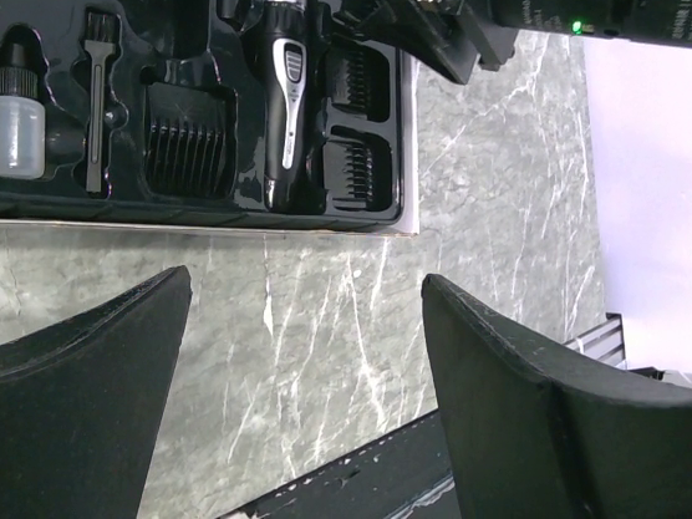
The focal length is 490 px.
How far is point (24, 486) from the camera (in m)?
0.071
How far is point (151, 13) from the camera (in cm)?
25.9
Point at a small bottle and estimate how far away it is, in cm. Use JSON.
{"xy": [15, 123], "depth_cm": 19.0}
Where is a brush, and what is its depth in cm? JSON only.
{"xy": [100, 24], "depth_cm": 21.5}
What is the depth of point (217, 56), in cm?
25.5
